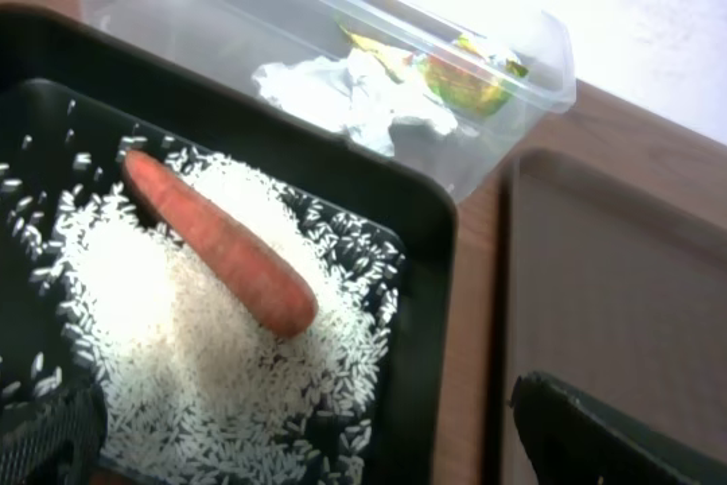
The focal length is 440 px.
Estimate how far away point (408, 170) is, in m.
0.244
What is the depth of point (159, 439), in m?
0.164
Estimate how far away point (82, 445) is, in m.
0.086
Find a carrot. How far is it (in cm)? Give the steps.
Position in the image: (260, 278)
Opposite edges: (201, 256), (236, 221)
Size in pixels = sqrt((236 - 201)**2 + (256 - 221)**2) = 49 px
Physical size ~ 2.3 cm
Distance = focal length * physical size / size in pixels = 440 * 2.3 / 49 = 20.7 cm
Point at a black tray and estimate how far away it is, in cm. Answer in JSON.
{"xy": [15, 61], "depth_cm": 24.6}
